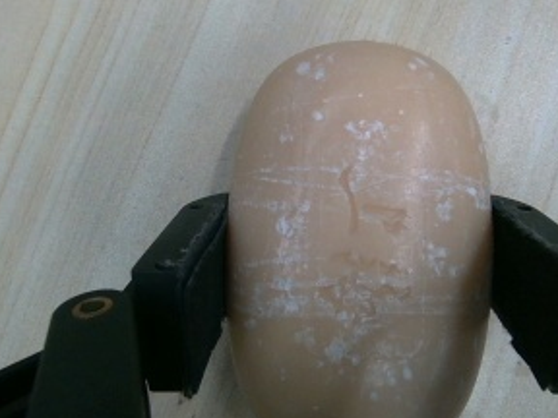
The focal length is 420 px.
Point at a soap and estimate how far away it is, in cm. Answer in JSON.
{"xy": [359, 229], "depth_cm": 7.3}
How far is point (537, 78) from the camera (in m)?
0.115
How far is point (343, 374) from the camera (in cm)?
7.1
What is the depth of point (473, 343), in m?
0.079
